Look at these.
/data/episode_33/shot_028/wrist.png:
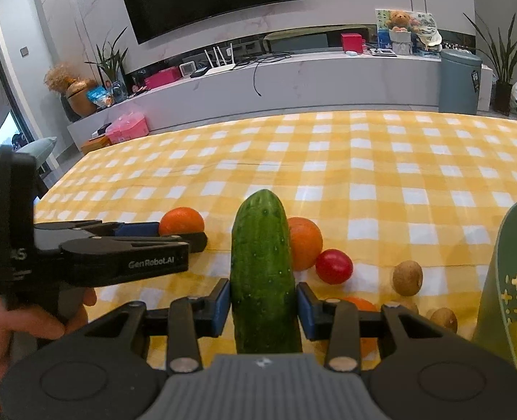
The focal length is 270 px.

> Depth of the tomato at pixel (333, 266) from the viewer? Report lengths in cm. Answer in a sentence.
Along the camera's viewing axis, the tomato at pixel (333, 266) is 20.6 centimetres out.
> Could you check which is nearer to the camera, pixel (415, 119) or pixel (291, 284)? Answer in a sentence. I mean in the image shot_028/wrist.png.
Between pixel (415, 119) and pixel (291, 284), the one more in the foreground is pixel (291, 284).
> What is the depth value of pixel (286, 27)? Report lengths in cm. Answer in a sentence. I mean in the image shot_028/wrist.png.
Relative to the camera, pixel (286, 27) sits at a depth of 151.0 centimetres.
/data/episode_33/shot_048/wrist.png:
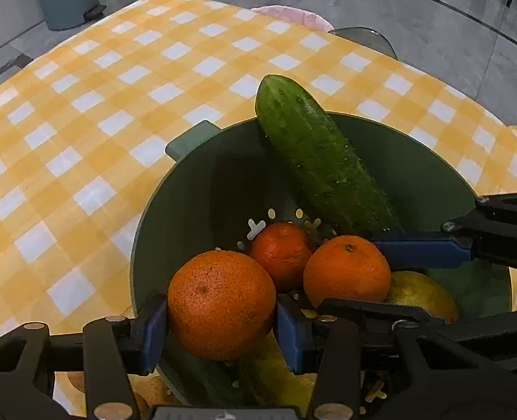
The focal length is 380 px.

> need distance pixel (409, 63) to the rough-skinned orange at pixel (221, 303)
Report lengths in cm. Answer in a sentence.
Going straight from pixel (409, 63) to the rough-skinned orange at pixel (221, 303) covers 128.8 centimetres.
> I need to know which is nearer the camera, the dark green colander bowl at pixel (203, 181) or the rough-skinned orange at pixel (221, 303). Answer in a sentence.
Of the dark green colander bowl at pixel (203, 181) and the rough-skinned orange at pixel (221, 303), the lower depth value goes to the rough-skinned orange.
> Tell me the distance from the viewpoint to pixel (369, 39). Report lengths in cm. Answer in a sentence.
In this image, the depth of pixel (369, 39) is roughly 66.5 centimetres.
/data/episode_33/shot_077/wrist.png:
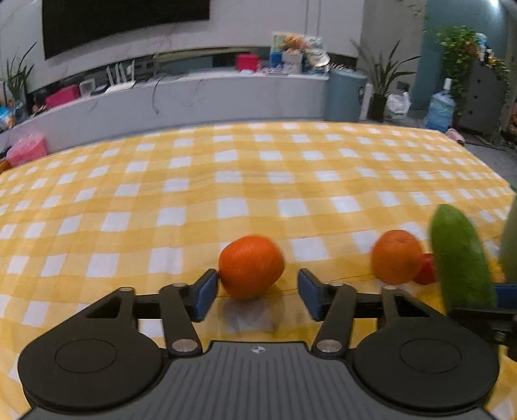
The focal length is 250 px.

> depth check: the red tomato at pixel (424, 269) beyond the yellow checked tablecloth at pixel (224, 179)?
No
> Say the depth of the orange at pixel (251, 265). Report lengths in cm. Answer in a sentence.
The orange at pixel (251, 265) has a depth from the camera of 15.3 centimetres.
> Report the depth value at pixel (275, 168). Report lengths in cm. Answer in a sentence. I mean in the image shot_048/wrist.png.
From the lens, pixel (275, 168) is about 24.6 centimetres away.
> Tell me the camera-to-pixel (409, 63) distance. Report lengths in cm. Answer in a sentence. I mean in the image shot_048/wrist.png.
The z-distance from the camera to pixel (409, 63) is 116.4 centimetres.
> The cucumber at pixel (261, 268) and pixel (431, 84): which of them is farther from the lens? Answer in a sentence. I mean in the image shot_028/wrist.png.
Checking the cucumber at pixel (261, 268) against pixel (431, 84), the farther from the camera turns out to be pixel (431, 84).
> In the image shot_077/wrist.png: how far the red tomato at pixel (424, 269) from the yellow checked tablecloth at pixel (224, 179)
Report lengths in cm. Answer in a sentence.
The vector from the red tomato at pixel (424, 269) to the yellow checked tablecloth at pixel (224, 179) has a length of 23.4 centimetres.
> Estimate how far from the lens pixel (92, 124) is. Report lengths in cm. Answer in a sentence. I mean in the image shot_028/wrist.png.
Relative to the camera, pixel (92, 124) sits at a depth of 206.9 centimetres.
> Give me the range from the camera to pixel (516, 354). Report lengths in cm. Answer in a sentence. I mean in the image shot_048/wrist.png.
Looking through the camera, pixel (516, 354) is about 10.3 centimetres away.
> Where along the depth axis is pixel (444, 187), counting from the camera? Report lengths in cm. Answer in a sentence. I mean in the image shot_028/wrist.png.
Pixel (444, 187) sits 26.6 centimetres from the camera.
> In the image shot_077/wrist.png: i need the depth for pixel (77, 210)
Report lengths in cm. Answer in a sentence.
Measured from the camera, pixel (77, 210) is 23.8 centimetres away.
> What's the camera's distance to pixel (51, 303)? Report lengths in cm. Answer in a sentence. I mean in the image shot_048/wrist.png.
Pixel (51, 303) sits 22.9 centimetres from the camera.
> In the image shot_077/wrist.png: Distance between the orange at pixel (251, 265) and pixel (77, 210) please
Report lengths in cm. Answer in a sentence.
The real-world distance between the orange at pixel (251, 265) and pixel (77, 210) is approximately 23.3 centimetres.
